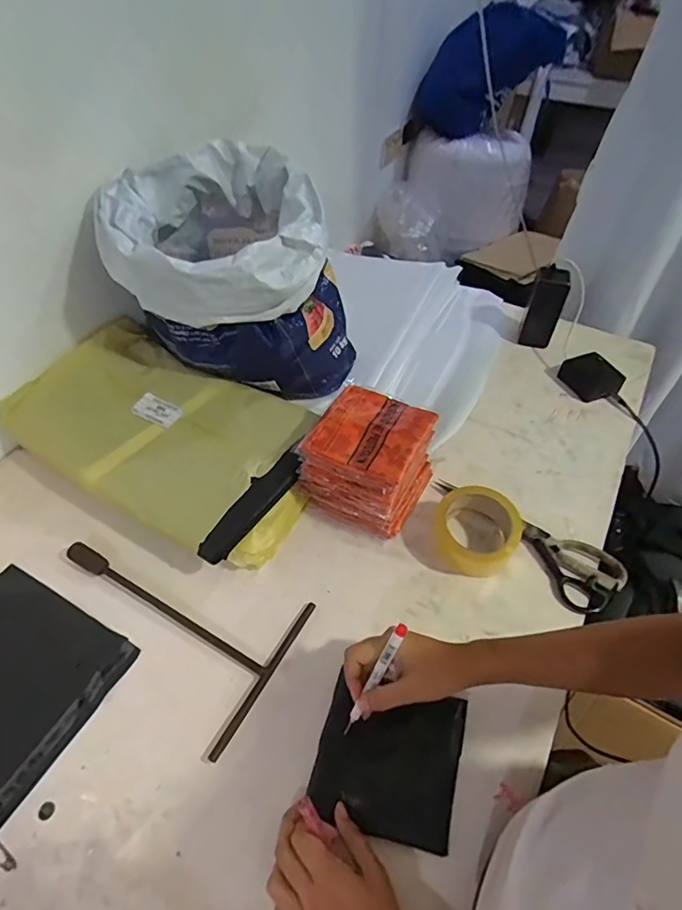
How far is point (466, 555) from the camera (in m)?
0.569
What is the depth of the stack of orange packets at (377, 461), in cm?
64.1
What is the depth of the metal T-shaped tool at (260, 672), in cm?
56.3
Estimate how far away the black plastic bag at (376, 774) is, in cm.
46.8
